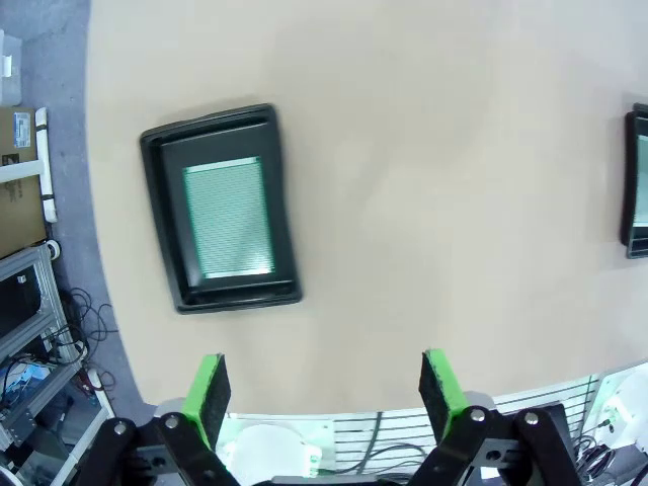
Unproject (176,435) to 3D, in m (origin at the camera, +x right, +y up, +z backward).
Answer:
(-0.048, -0.061, -0.101)

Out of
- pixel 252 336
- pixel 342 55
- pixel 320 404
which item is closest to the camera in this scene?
pixel 342 55

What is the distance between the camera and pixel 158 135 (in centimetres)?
31.1

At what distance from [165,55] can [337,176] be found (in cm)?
22.2

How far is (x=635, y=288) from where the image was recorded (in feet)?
1.24

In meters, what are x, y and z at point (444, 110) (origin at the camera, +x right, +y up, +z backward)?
(0.119, 0.134, -0.328)

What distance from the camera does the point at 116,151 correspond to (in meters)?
0.34

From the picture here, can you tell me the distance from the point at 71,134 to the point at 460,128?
1.47 metres

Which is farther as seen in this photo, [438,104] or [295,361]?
[295,361]

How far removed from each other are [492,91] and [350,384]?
1.201 feet

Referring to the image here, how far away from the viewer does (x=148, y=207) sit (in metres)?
0.36

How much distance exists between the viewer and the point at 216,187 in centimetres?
35.3

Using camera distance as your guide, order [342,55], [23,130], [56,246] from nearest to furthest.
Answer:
[342,55] → [23,130] → [56,246]

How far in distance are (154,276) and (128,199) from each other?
0.302 ft

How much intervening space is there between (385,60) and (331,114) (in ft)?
0.25

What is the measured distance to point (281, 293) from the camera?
36.1 cm

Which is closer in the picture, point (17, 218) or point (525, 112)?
point (525, 112)

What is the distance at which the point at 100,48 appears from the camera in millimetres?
309

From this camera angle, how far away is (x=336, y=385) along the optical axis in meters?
0.42

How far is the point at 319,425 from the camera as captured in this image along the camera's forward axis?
1.968 ft

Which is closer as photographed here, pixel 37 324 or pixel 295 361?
pixel 295 361

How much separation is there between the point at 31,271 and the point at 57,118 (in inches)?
25.08

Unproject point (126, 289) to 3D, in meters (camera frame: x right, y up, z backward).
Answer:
(-0.237, -0.050, -0.390)
